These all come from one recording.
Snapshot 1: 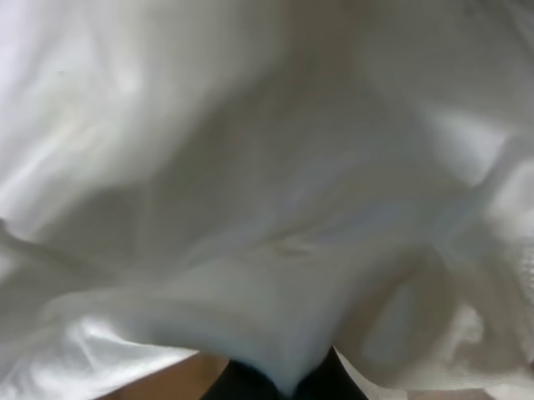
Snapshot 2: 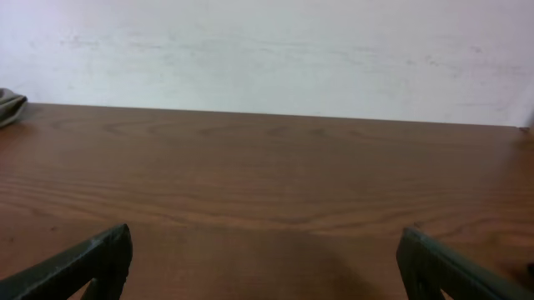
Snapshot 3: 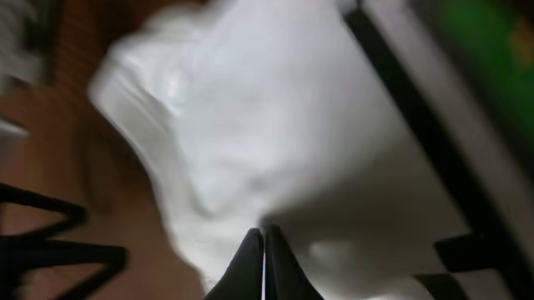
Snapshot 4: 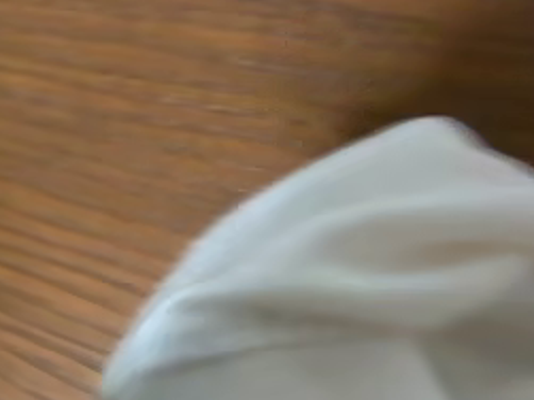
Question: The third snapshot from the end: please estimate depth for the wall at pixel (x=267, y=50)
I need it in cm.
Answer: ~55.4 centimeters

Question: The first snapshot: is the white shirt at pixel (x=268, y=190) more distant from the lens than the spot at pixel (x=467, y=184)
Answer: Yep

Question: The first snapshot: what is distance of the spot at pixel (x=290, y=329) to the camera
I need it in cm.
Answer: ~7.6 centimeters

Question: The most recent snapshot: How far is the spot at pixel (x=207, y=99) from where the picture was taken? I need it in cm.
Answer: ~17.8 centimeters

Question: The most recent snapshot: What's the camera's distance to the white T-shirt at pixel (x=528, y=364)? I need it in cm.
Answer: ~14.5 centimeters

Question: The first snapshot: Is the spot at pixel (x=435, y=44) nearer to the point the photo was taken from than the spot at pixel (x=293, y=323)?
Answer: Nope

